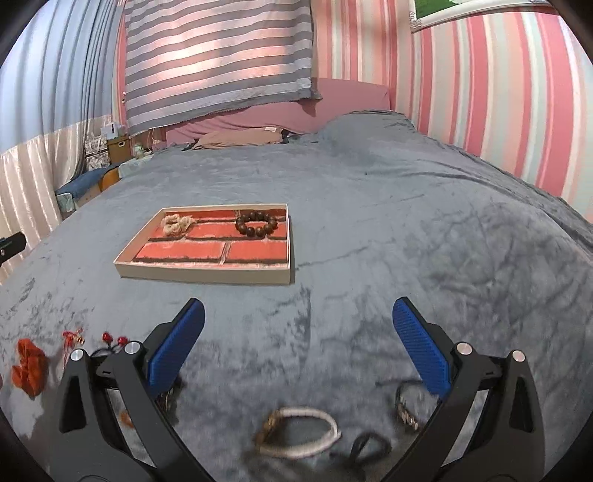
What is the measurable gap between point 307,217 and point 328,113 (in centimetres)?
152.4

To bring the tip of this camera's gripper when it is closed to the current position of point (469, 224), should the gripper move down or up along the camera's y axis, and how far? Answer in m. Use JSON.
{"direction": "up", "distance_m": 0.061}

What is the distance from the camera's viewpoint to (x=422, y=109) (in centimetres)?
128.9

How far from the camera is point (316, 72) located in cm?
159.4

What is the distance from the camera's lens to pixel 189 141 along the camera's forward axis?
169.7 cm

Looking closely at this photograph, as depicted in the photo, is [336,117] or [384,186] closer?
[384,186]

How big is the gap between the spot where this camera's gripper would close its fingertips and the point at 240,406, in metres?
0.17

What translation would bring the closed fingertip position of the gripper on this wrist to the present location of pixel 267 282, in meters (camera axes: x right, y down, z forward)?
(-0.046, 0.035, 0.220)

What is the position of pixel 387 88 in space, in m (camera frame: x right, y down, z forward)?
(0.823, -1.342, 1.644)

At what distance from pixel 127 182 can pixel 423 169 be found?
4.055 feet

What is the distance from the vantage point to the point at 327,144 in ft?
4.56

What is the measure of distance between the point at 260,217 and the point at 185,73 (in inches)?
70.41

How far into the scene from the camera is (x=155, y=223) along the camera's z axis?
0.49 metres

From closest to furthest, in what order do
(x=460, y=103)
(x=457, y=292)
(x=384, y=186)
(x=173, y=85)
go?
(x=457, y=292), (x=384, y=186), (x=460, y=103), (x=173, y=85)

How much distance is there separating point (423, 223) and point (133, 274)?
1.921 feet

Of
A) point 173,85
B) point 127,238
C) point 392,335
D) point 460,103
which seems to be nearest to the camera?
point 392,335

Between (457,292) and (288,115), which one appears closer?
(457,292)

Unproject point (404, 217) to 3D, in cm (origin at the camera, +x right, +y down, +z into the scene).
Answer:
(24.6, -4.2, 48.2)

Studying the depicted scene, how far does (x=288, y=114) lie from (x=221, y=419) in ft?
6.33

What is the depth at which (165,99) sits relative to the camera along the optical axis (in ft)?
4.85

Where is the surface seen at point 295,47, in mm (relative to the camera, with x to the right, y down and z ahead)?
(-8, -1499, 1364)

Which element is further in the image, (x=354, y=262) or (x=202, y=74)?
(x=202, y=74)

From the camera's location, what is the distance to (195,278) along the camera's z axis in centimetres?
34.1

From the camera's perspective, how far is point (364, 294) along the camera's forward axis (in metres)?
0.33

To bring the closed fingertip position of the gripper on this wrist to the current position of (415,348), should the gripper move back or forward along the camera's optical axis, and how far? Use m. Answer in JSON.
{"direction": "back", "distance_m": 0.047}

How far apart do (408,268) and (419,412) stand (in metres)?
0.24

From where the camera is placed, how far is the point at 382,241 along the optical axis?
0.44 metres
